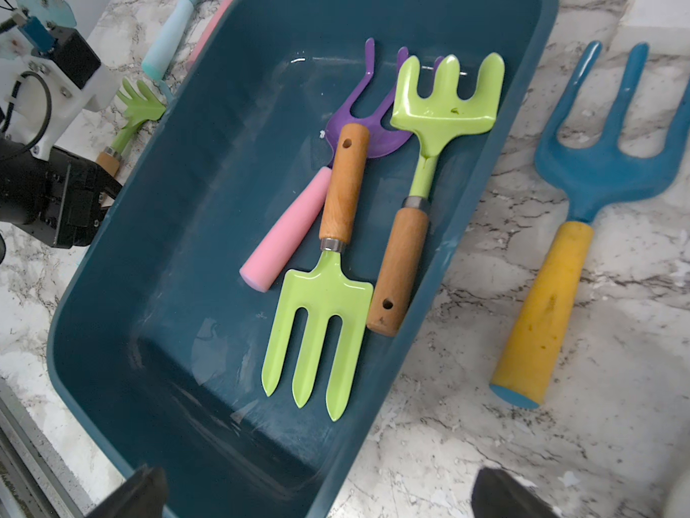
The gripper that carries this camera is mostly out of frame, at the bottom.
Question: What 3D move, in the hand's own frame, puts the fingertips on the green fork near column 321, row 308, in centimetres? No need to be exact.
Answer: Right 1 centimetre, down 2 centimetres and forward 14 centimetres

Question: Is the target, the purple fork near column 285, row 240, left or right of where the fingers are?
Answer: Left

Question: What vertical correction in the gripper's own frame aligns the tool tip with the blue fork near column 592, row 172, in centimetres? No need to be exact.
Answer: Up 6 centimetres

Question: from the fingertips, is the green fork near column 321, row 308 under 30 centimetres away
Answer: Yes

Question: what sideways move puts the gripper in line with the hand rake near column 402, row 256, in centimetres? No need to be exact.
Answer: Right 6 centimetres

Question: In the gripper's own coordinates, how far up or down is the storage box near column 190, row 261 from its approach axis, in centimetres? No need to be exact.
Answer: Down 2 centimetres

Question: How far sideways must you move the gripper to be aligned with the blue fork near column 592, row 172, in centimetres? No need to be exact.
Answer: Right 17 centimetres

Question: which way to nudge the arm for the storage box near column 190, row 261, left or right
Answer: Left

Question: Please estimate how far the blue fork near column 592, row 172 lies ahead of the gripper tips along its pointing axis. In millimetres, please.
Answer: 149 millimetres

